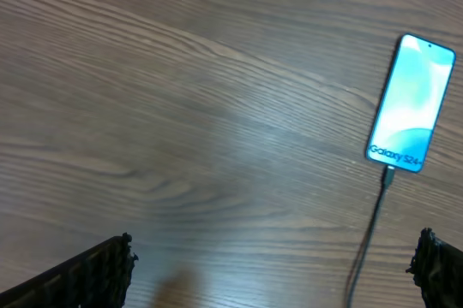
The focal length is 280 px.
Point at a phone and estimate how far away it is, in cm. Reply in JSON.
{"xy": [399, 139], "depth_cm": 33.7}
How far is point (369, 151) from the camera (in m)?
0.33
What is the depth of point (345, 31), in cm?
32.8
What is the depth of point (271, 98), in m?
0.32
